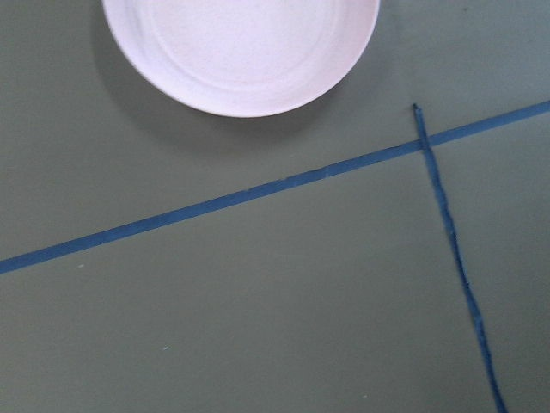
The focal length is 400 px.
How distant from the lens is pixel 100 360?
12.56 inches

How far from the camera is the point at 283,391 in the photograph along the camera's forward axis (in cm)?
33.3

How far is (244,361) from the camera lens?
33.1 centimetres

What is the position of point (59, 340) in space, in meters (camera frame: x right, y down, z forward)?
(-0.171, 0.104, 0.317)

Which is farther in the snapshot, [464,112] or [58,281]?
[464,112]

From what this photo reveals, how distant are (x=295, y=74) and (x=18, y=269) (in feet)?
0.907

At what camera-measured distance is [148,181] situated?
0.334 metres

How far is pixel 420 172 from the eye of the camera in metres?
0.359

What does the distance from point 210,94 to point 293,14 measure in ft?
0.342

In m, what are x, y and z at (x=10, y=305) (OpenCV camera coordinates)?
(-0.209, 0.076, 0.315)

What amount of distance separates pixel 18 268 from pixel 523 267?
1.423 feet

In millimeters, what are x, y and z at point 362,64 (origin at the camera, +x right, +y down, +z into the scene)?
(78, -131, 361)

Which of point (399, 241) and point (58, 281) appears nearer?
point (58, 281)

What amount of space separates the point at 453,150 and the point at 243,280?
0.730 feet

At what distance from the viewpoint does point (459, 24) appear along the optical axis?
375 mm

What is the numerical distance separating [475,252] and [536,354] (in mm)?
108

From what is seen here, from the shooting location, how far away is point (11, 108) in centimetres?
32.5

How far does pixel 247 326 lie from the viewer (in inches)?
13.14

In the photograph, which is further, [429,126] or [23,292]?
[429,126]

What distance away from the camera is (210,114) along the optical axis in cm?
34.2

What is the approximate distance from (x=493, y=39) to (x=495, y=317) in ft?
0.851
